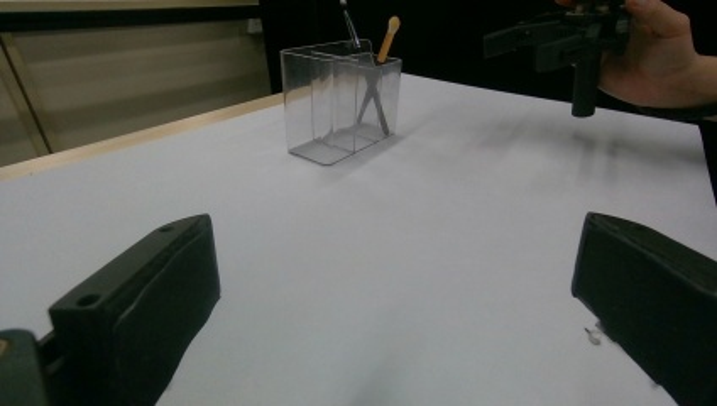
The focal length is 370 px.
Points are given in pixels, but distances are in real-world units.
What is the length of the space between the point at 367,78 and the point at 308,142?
0.281 ft

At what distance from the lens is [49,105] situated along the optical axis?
3.888 ft

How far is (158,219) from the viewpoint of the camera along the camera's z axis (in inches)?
10.84

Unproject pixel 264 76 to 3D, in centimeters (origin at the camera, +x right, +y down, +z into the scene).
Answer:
(-45.6, -61.3, 177.5)

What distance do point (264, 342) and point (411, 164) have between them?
0.783 feet

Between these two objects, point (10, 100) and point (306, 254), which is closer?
point (306, 254)

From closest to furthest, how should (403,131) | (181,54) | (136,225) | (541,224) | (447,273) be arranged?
1. (447,273)
2. (136,225)
3. (541,224)
4. (403,131)
5. (181,54)

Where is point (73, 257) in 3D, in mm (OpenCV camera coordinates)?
(-184, 35, 235)

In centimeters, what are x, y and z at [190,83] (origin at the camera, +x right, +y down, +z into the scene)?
(-69.7, -49.5, 150.9)

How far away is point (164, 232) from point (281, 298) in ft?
0.480

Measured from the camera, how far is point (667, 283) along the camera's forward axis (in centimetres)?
7.3

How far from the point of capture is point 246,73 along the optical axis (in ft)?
5.559

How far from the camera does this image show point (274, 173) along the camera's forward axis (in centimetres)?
34.7

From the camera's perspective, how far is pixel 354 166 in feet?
1.198

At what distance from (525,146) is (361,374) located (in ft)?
1.148

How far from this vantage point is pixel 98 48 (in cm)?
122.6

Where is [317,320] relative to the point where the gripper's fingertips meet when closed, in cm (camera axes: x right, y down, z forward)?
(-3.2, 5.6, 8.6)

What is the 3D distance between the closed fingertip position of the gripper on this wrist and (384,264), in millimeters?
132

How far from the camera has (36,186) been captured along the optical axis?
12.08 inches

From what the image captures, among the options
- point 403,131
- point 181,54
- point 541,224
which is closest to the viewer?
point 541,224

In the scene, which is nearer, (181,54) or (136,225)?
(136,225)

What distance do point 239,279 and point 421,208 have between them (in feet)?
0.502

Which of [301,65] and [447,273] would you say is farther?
[301,65]

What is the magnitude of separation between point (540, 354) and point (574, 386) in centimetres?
1.9

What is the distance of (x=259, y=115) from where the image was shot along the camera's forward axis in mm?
485

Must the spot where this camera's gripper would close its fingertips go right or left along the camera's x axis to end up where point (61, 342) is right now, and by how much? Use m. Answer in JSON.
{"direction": "left", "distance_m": 0.052}

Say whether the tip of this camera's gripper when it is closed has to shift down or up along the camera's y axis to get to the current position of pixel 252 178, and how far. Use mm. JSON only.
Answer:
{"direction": "up", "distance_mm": 30}
